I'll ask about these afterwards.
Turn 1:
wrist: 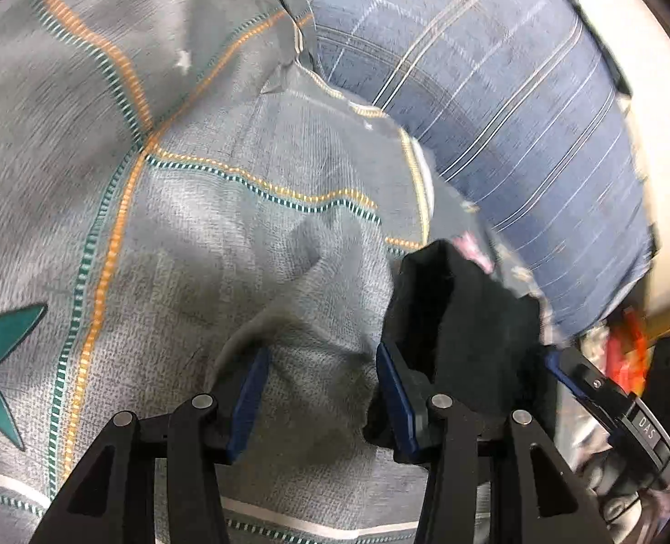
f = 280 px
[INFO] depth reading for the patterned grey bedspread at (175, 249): 0.115 meters
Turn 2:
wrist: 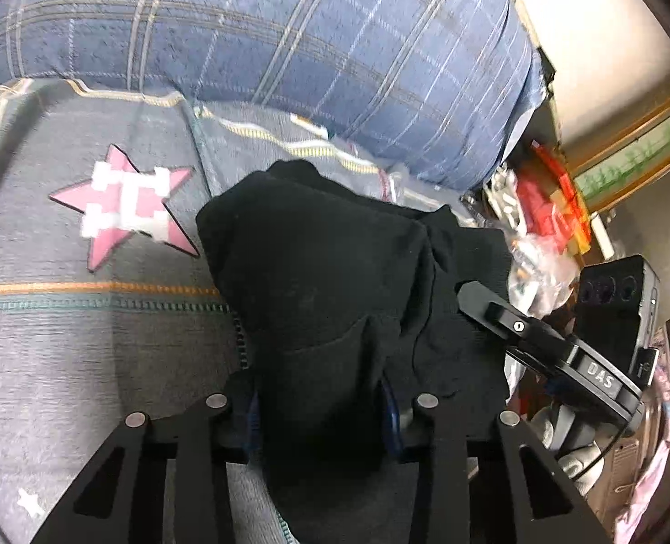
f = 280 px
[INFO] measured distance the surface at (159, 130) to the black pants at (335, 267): 0.195 meters
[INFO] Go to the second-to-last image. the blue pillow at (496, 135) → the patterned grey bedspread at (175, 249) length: 0.435 meters
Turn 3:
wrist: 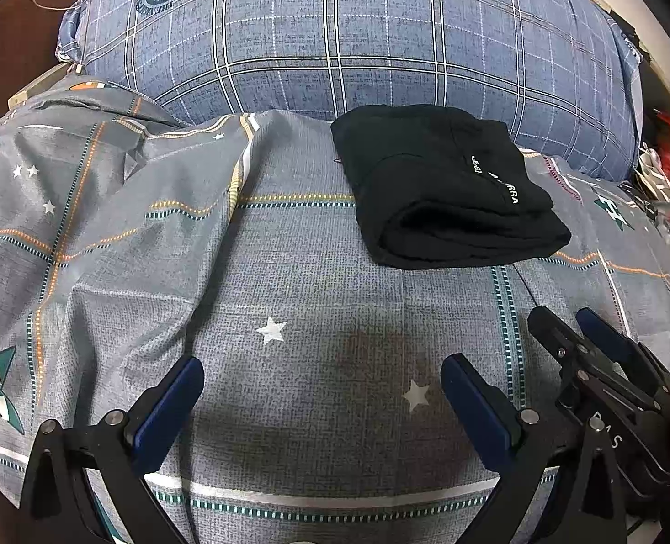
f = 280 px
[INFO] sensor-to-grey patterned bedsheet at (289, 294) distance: 0.167 meters
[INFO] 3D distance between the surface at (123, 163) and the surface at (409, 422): 0.394 meters
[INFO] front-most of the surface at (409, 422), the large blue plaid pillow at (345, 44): the surface at (409, 422)
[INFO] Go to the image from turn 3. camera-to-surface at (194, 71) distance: 0.294 meters
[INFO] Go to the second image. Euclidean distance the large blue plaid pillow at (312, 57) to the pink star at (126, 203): 0.261 meters
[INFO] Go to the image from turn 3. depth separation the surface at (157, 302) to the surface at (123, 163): 0.119 meters
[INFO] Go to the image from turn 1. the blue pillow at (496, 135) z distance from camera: 0.338 meters
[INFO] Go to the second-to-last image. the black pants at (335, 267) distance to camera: 0.111 meters
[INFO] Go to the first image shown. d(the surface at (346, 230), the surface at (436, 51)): 0.316 meters
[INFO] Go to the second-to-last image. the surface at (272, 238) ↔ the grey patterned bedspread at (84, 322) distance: 0.105 meters
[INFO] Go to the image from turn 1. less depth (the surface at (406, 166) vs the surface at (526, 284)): the surface at (406, 166)
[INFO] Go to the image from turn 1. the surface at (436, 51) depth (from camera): 0.268 meters
